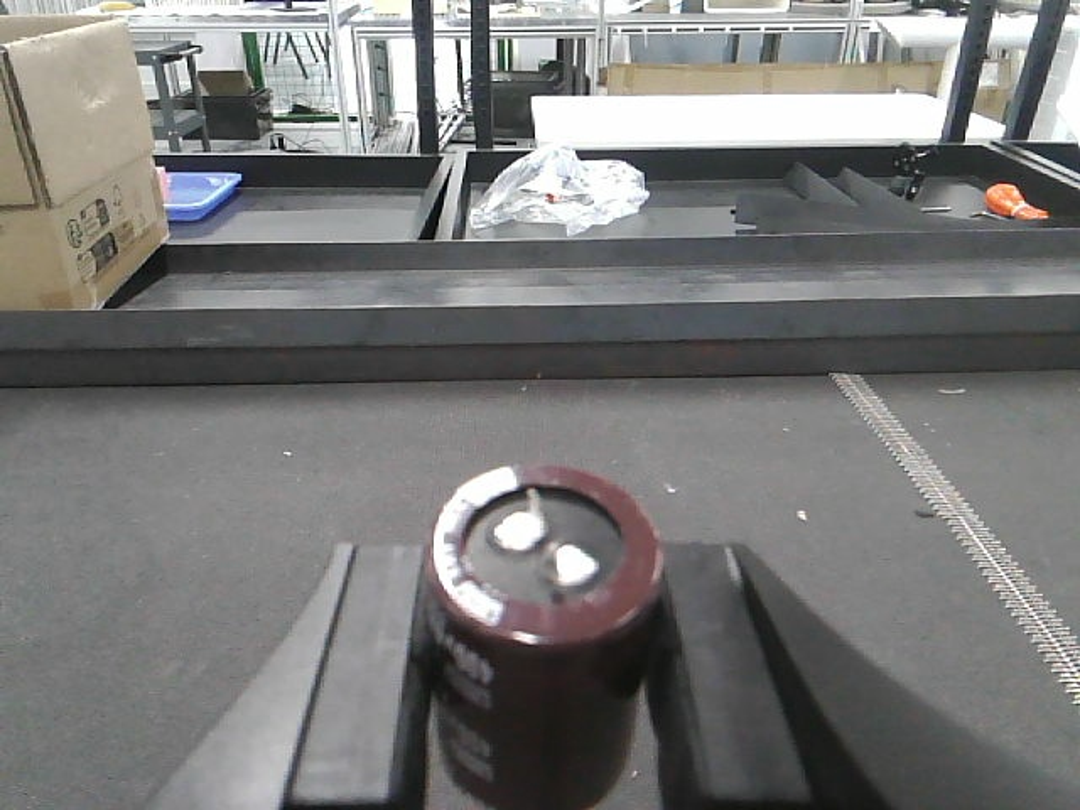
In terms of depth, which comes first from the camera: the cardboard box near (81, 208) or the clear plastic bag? the cardboard box
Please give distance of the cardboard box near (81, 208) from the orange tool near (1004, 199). 143.0 cm
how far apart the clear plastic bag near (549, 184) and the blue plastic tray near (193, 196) 68.1 cm
